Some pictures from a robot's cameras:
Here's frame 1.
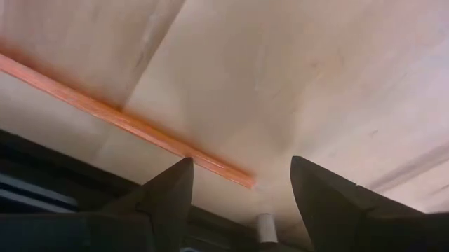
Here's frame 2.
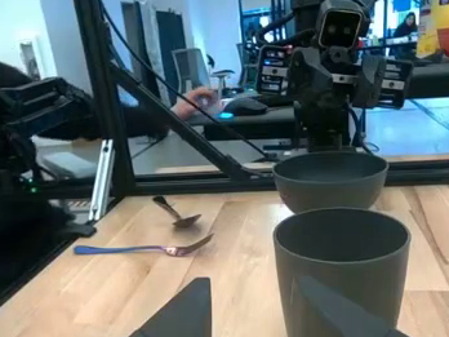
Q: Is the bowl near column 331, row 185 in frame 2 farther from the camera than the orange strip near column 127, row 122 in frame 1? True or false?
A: true
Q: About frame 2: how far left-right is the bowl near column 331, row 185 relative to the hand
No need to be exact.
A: right by 13 centimeters
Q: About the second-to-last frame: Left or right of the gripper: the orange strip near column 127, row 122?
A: left
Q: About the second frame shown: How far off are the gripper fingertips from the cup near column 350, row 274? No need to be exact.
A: approx. 12 centimeters
